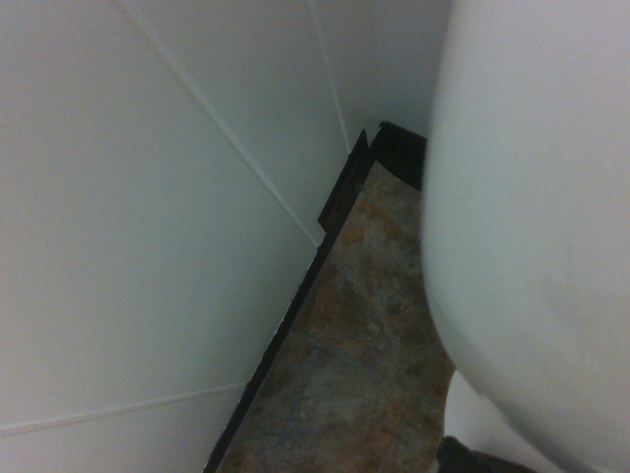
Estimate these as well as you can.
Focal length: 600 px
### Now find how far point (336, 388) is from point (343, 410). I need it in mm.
Close to 27mm.

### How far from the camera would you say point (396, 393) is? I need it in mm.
Approximately 733mm.

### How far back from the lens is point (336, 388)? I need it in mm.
Somewhere near 738mm.

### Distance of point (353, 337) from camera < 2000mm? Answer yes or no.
Yes

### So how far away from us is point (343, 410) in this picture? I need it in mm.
It's roughly 734mm from the lens.

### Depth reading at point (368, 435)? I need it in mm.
Roughly 727mm from the viewpoint.

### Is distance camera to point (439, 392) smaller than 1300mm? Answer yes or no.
Yes

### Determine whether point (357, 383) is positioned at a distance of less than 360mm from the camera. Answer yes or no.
No

